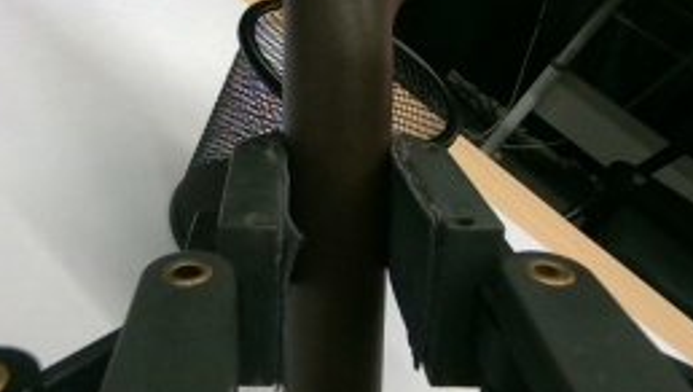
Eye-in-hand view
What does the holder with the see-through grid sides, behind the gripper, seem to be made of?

Black metal mesh

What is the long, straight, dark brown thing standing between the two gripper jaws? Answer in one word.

Tube

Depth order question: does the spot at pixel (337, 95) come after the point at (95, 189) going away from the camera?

no

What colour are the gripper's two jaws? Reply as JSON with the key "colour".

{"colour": "black"}

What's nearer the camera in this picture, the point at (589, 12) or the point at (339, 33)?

point at (339, 33)

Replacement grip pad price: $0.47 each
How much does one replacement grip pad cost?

One replacement grip pad costs $0.47.

